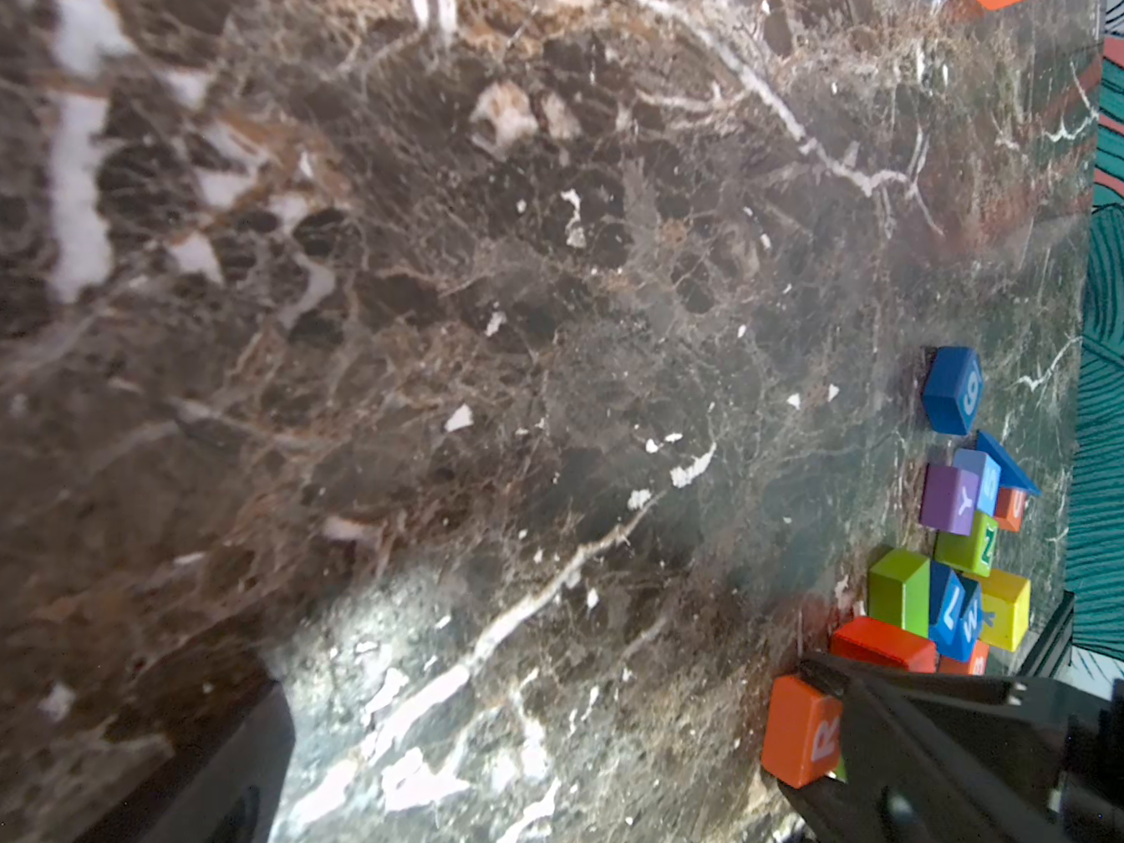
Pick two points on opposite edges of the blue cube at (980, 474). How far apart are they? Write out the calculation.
Actual size ~ 3.4 cm
Edges: (965, 448), (996, 502)
Apparent size = sqrt((996 - 965)**2 + (502 - 448)**2) = 62 px
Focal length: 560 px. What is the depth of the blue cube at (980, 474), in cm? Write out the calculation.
Depth = focal length * actual size / apparent size = 560 * 3.4 / 62 = 30.7 cm
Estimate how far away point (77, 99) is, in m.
0.075
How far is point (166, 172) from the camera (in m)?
0.082
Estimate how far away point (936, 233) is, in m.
0.268
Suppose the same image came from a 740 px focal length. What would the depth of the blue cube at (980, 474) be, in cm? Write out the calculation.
Depth = focal length * actual size / apparent size = 740 * 3.4 / 62 = 40.6 cm
